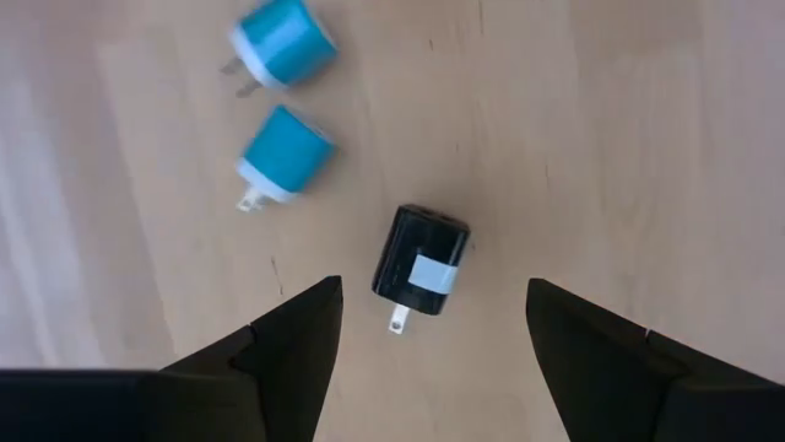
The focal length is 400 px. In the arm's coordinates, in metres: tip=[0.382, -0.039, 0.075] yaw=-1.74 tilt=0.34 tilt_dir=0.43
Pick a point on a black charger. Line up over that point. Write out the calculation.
Black charger: pixel (420, 260)
Where the gripper would land: (446, 262)
Error right in the picture ≈ -0.010 m
Error up in the picture ≈ 0.001 m
Picture right, in the arm's axes = (cos(yaw), sin(yaw)) = (cos(-1.74), sin(-1.74)) = (-0.168, -0.986)
Picture up, in the arm's axes = (-sin(yaw), cos(yaw)) = (0.986, -0.168)
Move = error right · picture right + error up · picture up = -0.010 · (-0.168, -0.986) + 0.001 · (0.986, -0.168) = (0.003, 0.010) m
Goal = tip + move = (0.382, -0.039) + (0.003, 0.010) = (0.385, -0.029) m
Length of the move = √(0.003² + 0.010²) = 0.010 m
Lined up already (within 0.02 m)? 0.010 < 0.02, so yes
